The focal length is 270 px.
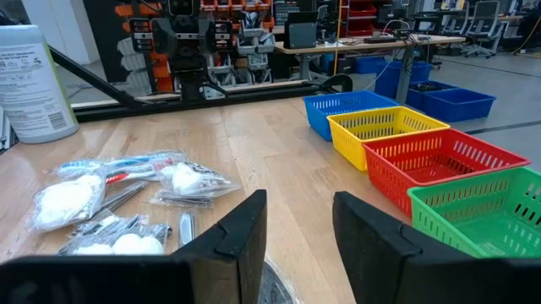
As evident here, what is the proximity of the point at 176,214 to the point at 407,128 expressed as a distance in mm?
396

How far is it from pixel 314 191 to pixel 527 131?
2.999 meters

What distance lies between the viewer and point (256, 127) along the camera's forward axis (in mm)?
575

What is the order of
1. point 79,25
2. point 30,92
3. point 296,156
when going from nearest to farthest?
point 296,156 → point 30,92 → point 79,25

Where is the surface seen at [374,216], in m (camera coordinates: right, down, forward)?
(0.030, 0.018, 0.079)

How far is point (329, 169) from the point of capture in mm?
418

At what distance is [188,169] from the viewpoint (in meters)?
0.341

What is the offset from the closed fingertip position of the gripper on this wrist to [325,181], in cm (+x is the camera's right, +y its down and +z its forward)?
(6.6, 2.2, 27.9)

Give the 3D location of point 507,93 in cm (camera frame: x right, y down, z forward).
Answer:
(290.7, -74.2, 333.3)

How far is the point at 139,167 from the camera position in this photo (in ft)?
1.320

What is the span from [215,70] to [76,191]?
2.027 m

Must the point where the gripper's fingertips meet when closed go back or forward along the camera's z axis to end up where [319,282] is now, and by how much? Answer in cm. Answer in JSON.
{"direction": "forward", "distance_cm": 13.6}

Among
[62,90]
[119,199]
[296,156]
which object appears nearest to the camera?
[119,199]

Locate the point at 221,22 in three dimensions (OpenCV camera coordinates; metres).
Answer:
(-0.097, -0.255, 0.528)

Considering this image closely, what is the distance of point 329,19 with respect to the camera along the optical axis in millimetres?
2493

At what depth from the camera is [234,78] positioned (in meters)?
2.276

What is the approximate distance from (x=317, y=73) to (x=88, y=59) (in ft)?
10.753

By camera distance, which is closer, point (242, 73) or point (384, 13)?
point (242, 73)

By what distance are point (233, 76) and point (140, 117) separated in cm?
170.2

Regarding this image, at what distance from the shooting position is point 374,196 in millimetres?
355

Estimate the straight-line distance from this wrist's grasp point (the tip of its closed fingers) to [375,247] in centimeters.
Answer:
4.3

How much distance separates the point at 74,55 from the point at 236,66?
9.786 ft

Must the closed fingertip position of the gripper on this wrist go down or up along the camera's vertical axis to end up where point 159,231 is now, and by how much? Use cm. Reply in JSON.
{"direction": "down", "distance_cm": 6.7}

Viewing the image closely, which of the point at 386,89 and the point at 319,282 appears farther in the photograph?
the point at 386,89

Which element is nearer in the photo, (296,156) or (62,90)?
(296,156)

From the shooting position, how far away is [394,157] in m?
0.385

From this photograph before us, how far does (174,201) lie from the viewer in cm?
35.7
